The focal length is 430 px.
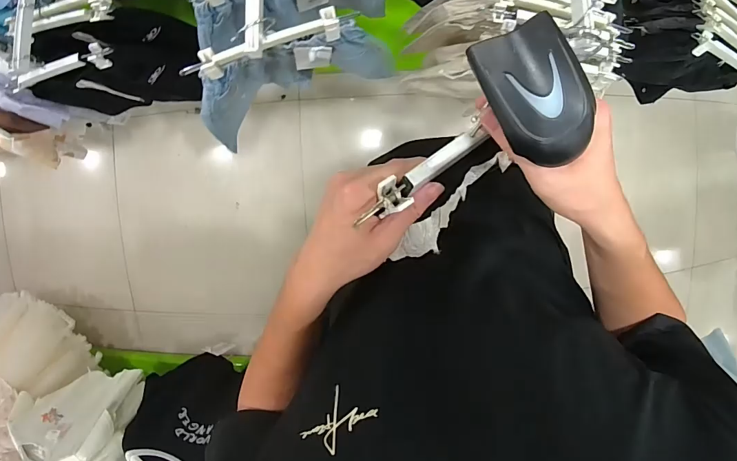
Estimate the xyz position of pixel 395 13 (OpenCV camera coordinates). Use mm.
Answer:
(79, -675, 1199)

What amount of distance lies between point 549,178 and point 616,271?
13.1 centimetres

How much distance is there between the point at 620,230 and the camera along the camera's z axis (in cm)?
30.5

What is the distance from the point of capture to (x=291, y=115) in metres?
1.484

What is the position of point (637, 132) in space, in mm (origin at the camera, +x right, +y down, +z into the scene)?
(1057, -366, 1395)

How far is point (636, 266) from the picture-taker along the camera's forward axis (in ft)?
1.070

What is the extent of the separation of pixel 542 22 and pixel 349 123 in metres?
1.407

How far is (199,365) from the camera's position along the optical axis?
3.881ft

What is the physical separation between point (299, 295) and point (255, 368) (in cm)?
12.7

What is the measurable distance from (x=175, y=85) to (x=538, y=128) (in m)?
0.919

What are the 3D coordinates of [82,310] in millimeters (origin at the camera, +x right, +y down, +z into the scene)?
(-1324, 402, 1618)

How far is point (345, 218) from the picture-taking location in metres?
0.348

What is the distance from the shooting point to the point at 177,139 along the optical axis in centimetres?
149.5

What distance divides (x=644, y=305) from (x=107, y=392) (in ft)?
4.234

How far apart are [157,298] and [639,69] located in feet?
5.859

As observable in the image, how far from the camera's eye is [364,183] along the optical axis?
350 mm

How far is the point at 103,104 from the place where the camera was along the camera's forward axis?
2.476ft

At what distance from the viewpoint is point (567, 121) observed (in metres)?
0.245
